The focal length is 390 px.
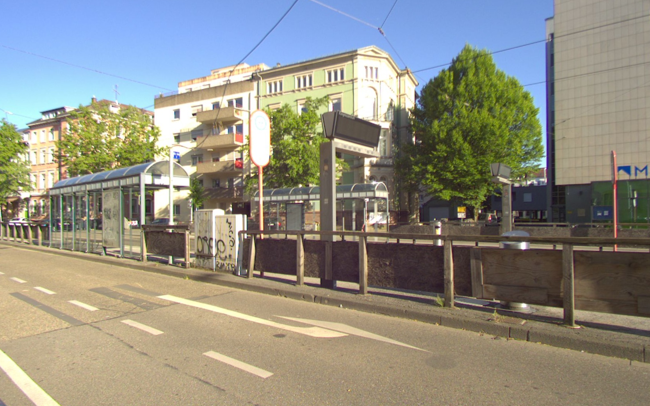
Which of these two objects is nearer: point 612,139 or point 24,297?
point 24,297

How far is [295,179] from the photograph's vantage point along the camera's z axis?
1292 inches

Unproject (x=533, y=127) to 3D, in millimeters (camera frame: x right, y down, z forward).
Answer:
(16427, -5789, 31975)

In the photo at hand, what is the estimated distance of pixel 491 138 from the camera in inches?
1128

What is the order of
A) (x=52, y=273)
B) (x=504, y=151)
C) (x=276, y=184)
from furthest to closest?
(x=276, y=184)
(x=504, y=151)
(x=52, y=273)

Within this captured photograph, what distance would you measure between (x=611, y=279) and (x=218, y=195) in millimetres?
38785

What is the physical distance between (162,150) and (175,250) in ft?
123

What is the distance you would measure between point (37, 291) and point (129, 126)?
137 feet

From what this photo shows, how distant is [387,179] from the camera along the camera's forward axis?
3542cm

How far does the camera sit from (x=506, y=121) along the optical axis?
97.0ft

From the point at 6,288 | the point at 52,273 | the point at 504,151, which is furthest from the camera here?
the point at 504,151

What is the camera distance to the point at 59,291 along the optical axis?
7420 millimetres

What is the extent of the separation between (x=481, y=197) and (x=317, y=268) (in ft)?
91.1

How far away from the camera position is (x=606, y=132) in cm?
3310

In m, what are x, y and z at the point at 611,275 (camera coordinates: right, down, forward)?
(3.21, 0.79, 4.56)

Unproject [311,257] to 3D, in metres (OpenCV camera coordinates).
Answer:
(-0.26, 1.01, 7.33)

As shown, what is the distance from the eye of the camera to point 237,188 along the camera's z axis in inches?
1589

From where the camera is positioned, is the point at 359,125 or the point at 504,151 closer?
the point at 359,125

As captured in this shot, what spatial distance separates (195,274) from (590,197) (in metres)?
35.5

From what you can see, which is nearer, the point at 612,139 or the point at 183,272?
the point at 183,272

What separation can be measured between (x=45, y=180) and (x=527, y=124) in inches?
2480

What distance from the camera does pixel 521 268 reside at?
5.10 meters

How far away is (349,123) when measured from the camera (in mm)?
7474
